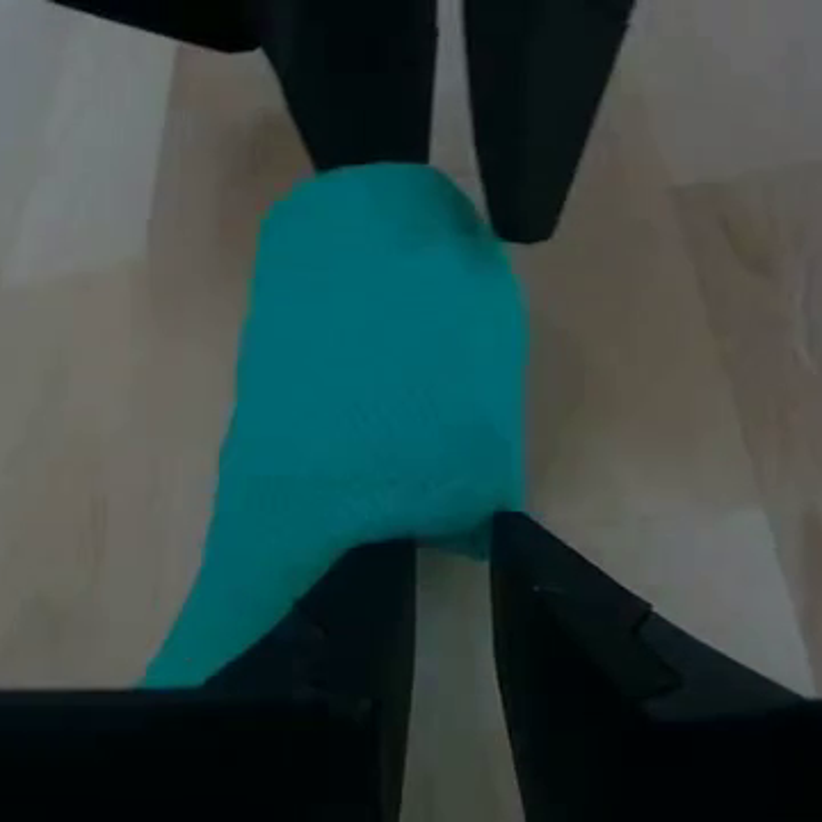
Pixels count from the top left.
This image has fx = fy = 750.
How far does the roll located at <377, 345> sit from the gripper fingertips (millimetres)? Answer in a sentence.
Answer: The distance from the fingertips to the roll located at <377, 345> is 30 millimetres.
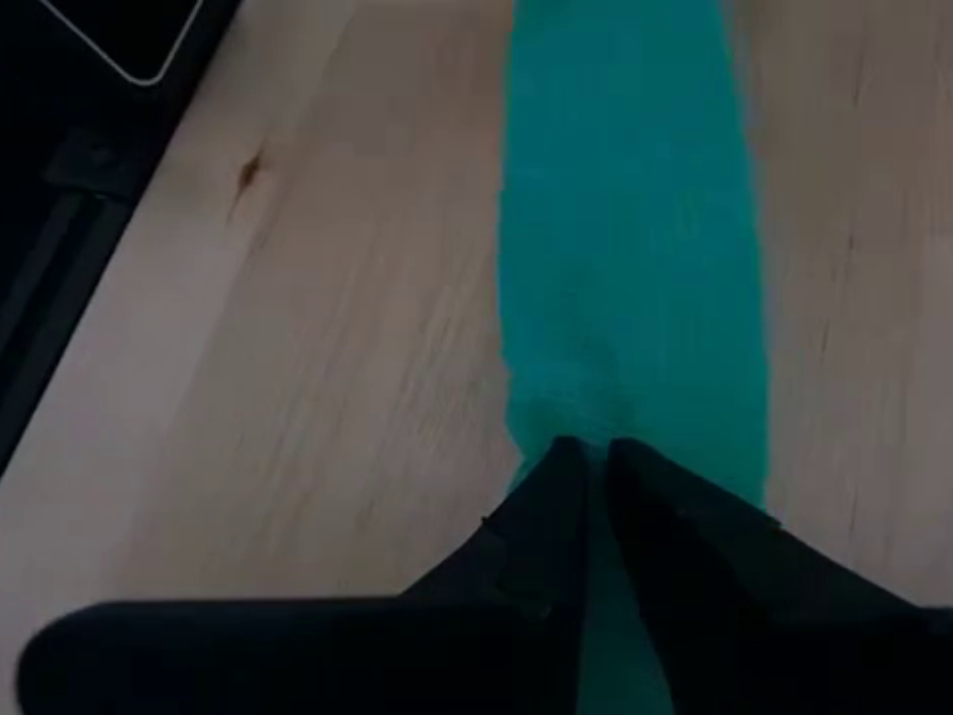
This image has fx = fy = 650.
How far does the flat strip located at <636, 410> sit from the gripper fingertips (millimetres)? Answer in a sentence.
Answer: The distance from the fingertips to the flat strip located at <636, 410> is 14 millimetres.
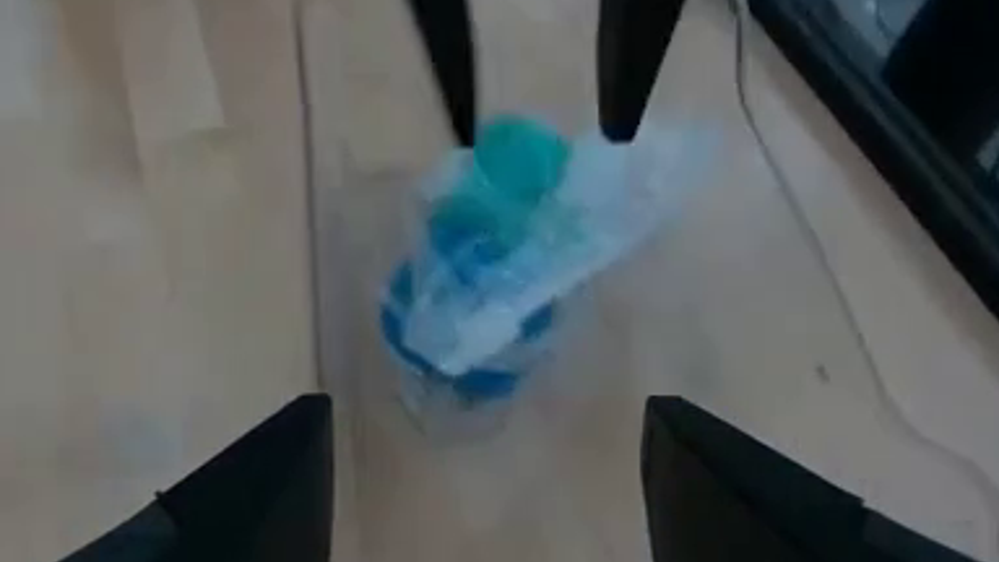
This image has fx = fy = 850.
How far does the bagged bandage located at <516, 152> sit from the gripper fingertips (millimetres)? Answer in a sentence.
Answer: The distance from the fingertips to the bagged bandage located at <516, 152> is 218 millimetres.
